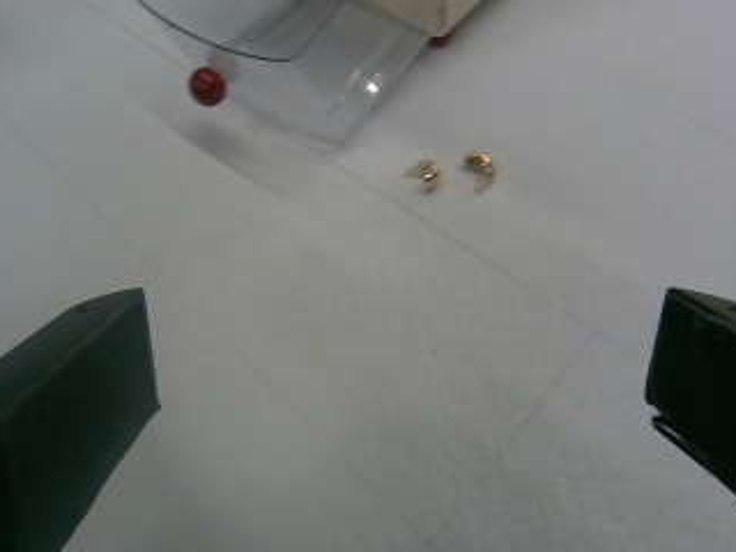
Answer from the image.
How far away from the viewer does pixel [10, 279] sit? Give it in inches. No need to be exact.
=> It's about 9 in away.
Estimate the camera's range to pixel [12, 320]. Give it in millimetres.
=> 214 mm, roughly.
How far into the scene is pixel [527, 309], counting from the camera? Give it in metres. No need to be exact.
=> Its depth is about 0.19 m.
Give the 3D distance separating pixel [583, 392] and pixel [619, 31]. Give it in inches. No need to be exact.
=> Close to 7 in.
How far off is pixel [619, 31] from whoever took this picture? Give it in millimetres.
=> Roughly 251 mm.
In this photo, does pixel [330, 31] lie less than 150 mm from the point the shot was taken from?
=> No.
